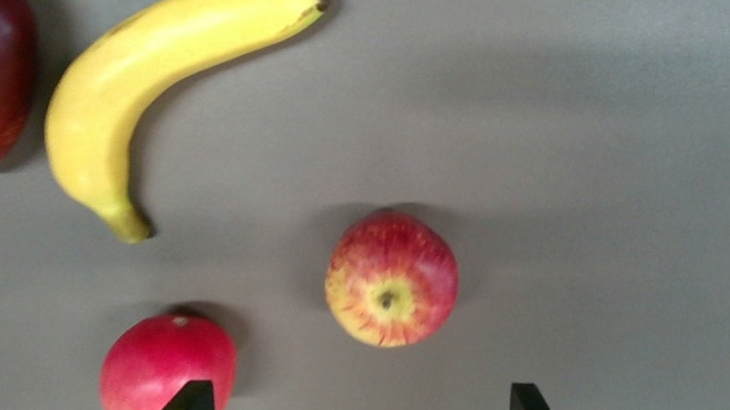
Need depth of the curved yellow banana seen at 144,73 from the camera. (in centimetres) Approx. 25.4 cm.
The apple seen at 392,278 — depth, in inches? Approx. 10.3 in.
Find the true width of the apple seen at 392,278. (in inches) Approx. 2.9 in.
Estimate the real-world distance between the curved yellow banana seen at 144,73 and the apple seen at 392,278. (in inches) Approx. 6.5 in.
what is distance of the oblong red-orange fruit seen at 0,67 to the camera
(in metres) Approx. 0.250 m.
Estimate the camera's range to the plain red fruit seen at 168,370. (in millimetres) Approx. 283 mm.
